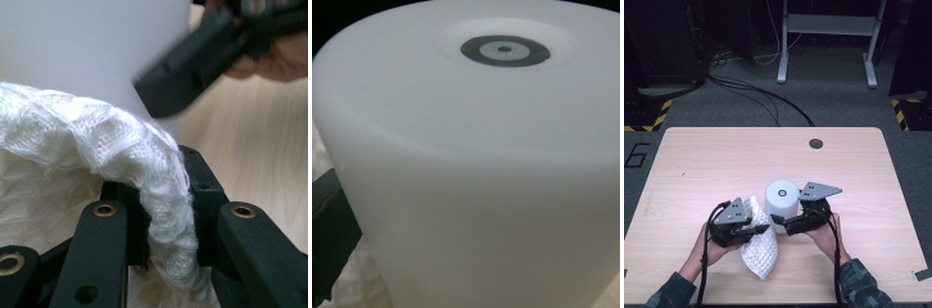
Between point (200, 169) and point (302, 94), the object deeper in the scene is point (302, 94).
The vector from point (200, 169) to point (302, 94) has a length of 11 inches.
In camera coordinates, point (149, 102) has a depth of 4 inches.
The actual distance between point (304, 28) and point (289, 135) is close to 7 inches.
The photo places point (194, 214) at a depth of 3 inches.
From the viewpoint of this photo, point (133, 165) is 3 inches away.
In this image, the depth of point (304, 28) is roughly 4 inches.
